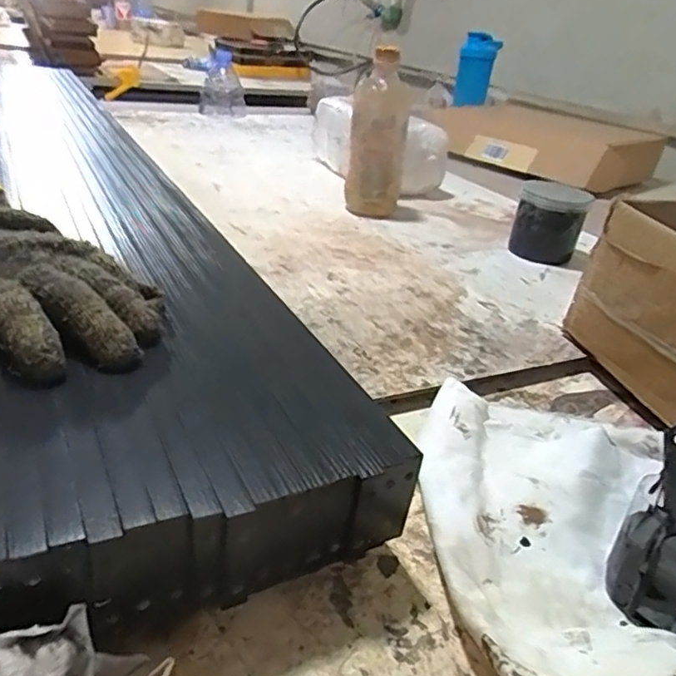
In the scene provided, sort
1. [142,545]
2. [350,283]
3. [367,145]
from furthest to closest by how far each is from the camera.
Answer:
[367,145]
[350,283]
[142,545]

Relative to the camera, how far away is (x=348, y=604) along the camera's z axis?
0.909 ft

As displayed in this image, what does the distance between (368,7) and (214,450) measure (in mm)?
2499

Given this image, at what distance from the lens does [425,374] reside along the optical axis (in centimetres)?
45.0

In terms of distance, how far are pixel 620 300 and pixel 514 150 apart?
0.787m

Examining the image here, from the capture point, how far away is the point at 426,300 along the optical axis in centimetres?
57.5

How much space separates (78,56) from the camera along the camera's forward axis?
75.86 inches

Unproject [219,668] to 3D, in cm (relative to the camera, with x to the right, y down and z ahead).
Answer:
(-4.9, 13.9, 24.1)

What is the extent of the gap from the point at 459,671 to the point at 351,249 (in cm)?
49.6

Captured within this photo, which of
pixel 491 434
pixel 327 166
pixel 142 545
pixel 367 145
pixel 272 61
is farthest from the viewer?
pixel 272 61

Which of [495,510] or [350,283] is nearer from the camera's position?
[495,510]

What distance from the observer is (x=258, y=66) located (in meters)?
2.517

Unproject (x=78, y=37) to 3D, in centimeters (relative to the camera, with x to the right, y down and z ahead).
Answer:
(-85.6, -99.0, 194.7)

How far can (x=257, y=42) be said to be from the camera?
263.8cm

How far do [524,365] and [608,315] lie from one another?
3.11 inches

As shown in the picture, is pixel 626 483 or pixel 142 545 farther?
pixel 626 483

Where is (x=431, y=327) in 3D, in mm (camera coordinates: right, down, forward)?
(84, -9, 524)

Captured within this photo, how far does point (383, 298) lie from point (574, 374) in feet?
0.609

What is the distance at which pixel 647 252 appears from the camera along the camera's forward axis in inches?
17.55

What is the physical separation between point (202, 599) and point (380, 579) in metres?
0.093

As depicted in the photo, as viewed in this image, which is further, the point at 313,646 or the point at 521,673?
the point at 313,646

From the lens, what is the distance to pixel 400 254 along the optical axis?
0.689m

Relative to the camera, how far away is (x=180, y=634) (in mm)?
249
